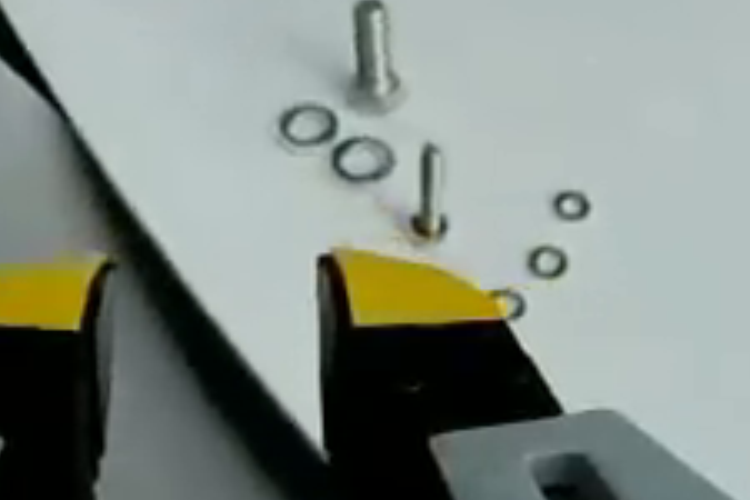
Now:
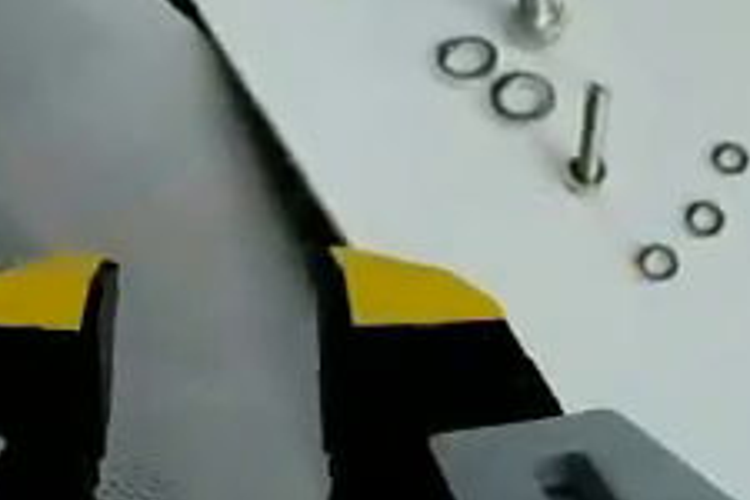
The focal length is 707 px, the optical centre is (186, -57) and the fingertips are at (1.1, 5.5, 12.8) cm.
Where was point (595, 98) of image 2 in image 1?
[430, 158]
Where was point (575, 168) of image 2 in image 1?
[416, 223]
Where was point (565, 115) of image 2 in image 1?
[403, 175]
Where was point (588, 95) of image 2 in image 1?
[423, 155]
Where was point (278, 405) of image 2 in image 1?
[158, 473]
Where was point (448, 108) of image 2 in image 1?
[290, 172]
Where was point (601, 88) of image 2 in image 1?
[436, 148]
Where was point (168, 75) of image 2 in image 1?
[21, 147]
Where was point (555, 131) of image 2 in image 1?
[394, 191]
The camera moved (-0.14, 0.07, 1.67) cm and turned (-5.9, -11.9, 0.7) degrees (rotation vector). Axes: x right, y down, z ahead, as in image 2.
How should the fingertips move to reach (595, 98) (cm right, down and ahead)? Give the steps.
Same point in image 1: (430, 158)
Lens distortion: too large to triangulate
Estimated depth ≈ 23.7 cm
Right of the camera ≈ 15.9 cm
Down from the camera ≈ 6.0 cm
Offset = (right, down, depth) - fingertips = (15.9, 6.0, 23.7) - (1.1, 5.5, 12.8) = (14.8, 0.5, 10.9) cm
Is that point where the fingertips would close? no
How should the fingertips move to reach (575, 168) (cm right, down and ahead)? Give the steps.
Same point in image 1: (416, 223)
Lens distortion: too large to triangulate
Estimated depth ≈ 26.7 cm
Right of the camera ≈ 17.2 cm
Down from the camera ≈ 10.0 cm
Offset = (right, down, depth) - fingertips = (17.2, 10.0, 26.7) - (1.1, 5.5, 12.8) = (16.1, 4.5, 13.9) cm
Is that point where the fingertips would close? no
